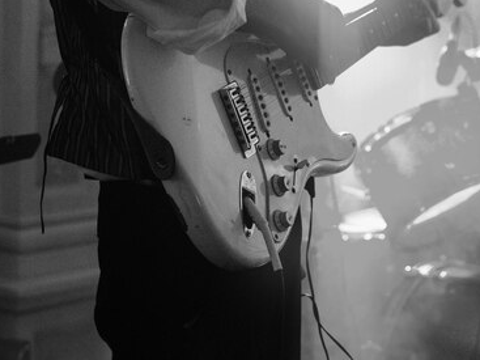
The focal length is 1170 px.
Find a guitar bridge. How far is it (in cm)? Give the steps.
Location: (240, 118)
Edge pixels: (228, 84), (253, 155)
Apparent span = sqrt((253 - 228)^2 + (155 - 84)^2) = 75 px
Actual span: about 8.0 cm
Depth = focal length * actual span / apparent span = 1170 * 8.0 / 75 = 124.8 cm
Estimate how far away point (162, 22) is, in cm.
116.2
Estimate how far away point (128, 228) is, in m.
1.23
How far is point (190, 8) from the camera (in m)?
1.17
